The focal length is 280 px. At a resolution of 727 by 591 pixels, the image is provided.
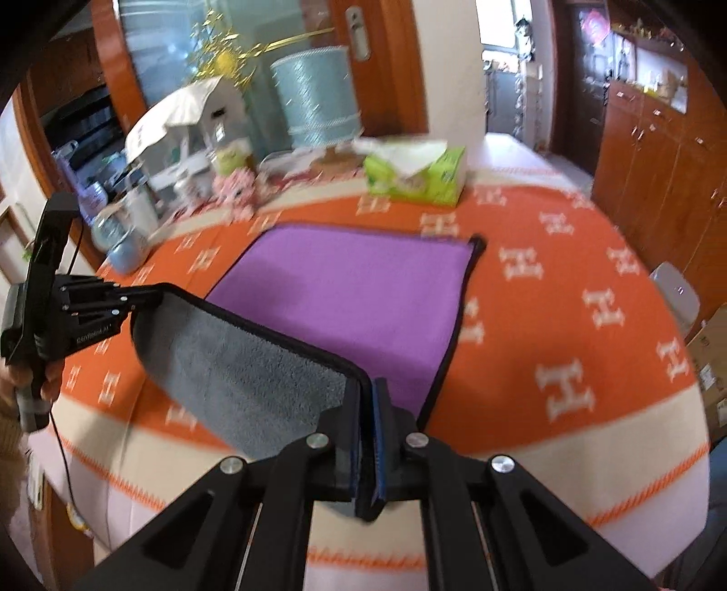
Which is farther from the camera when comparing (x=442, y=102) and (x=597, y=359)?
(x=442, y=102)

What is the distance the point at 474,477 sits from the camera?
0.064m

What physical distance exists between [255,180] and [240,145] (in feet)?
0.338

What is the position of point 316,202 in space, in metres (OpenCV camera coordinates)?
(-0.076, -0.174, 0.417)

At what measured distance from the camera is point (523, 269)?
0.263 m

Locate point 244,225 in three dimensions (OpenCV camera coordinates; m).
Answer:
(-0.201, -0.145, 0.418)

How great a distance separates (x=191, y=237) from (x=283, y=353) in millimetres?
434

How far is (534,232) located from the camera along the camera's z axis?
29.6cm

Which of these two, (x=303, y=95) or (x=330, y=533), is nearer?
(x=330, y=533)

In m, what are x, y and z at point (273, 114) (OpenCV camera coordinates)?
(-0.252, -0.545, 0.596)

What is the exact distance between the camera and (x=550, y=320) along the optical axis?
0.219 m

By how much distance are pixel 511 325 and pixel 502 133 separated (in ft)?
10.857

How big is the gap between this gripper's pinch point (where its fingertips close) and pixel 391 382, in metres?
0.084

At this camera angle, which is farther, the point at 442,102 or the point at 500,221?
the point at 442,102

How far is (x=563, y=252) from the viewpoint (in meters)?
0.269

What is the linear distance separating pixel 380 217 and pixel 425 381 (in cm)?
23.9

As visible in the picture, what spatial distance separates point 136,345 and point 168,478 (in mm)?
138

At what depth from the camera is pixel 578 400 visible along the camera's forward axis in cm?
16.7

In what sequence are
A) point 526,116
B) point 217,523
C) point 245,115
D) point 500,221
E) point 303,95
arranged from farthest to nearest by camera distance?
point 526,116 → point 245,115 → point 303,95 → point 500,221 → point 217,523

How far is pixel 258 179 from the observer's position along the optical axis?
41.4 centimetres

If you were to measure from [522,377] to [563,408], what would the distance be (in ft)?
0.149

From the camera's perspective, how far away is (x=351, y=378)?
5.10 inches

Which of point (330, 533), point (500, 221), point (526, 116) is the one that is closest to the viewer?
point (330, 533)

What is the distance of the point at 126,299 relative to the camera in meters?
0.180

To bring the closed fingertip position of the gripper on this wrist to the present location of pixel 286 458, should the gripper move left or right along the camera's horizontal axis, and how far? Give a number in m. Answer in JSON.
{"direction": "left", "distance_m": 0.023}

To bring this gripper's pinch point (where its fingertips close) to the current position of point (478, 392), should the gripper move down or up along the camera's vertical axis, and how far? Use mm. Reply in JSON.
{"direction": "down", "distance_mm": 25}

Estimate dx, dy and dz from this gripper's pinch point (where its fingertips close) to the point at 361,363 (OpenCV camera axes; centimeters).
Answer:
(-0.3, 0.5, 9.3)
